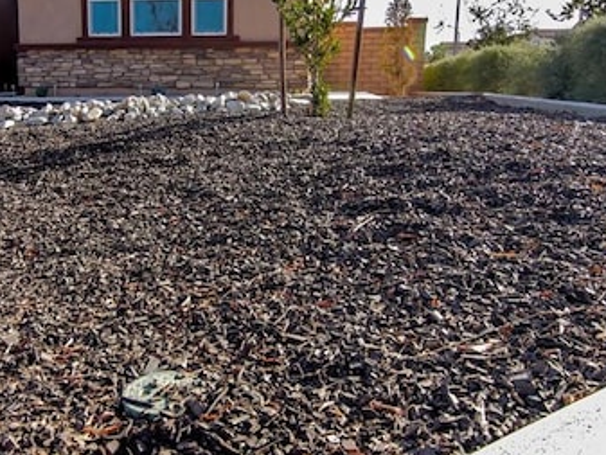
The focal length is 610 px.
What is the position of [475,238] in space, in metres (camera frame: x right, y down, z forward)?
(0.87, 0.05, 3.26)

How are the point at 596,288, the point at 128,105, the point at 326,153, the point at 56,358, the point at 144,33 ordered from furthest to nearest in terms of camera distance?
1. the point at 144,33
2. the point at 128,105
3. the point at 326,153
4. the point at 596,288
5. the point at 56,358

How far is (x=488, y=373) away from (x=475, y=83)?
13.5 meters

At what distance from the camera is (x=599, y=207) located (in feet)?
12.1

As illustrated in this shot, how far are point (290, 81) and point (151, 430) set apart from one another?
1082 centimetres

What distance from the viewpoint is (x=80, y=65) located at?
12.2 m

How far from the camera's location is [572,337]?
2.41 m

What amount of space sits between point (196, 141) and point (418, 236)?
293cm

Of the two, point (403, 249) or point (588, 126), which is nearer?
point (403, 249)

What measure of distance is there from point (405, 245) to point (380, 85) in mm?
12059

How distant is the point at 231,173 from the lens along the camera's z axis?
4.53 m

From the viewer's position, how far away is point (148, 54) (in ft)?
39.5

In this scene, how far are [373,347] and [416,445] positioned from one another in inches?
20.5

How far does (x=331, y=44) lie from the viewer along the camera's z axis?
716 centimetres

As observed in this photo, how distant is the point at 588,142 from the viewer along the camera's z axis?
5.32 m

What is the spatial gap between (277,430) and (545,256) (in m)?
1.77

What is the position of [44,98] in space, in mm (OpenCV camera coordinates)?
(-5266, -2627, 11696)

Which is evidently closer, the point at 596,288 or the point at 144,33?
the point at 596,288

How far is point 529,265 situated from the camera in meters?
3.00

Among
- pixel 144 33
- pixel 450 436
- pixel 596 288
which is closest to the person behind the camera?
pixel 450 436

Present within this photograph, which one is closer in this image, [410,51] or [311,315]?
[311,315]

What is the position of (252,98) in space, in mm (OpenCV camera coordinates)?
(-782, -2001, 9239)
